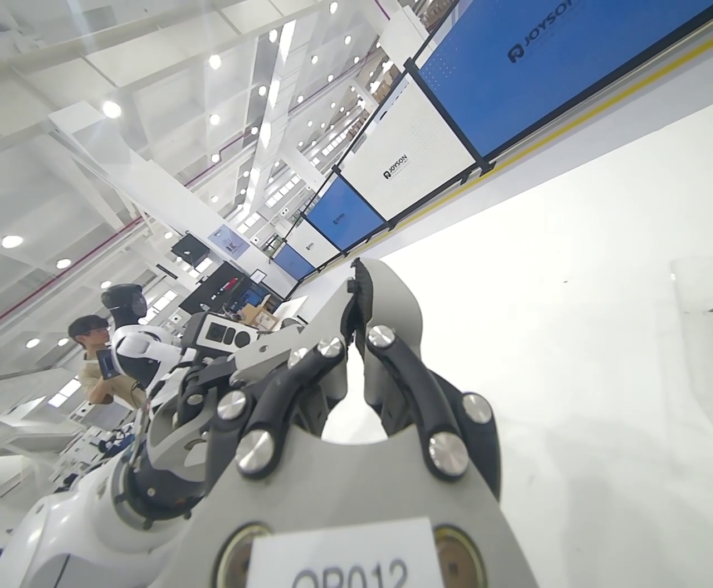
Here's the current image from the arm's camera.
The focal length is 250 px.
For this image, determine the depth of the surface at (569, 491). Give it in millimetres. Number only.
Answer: 157
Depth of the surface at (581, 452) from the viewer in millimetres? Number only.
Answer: 165
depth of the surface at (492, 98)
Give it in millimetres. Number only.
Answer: 1721
